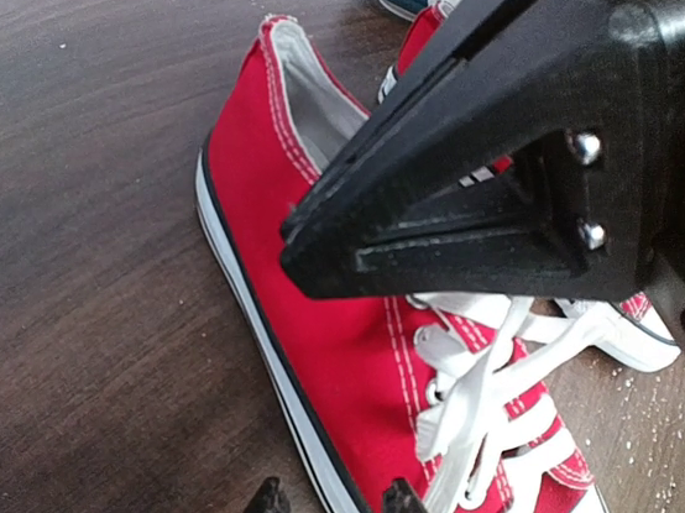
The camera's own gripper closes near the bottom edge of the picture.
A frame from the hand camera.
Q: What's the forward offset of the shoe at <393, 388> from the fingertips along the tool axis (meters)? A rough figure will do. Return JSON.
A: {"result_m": 0.03}
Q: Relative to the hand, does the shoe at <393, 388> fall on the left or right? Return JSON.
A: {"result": "right"}
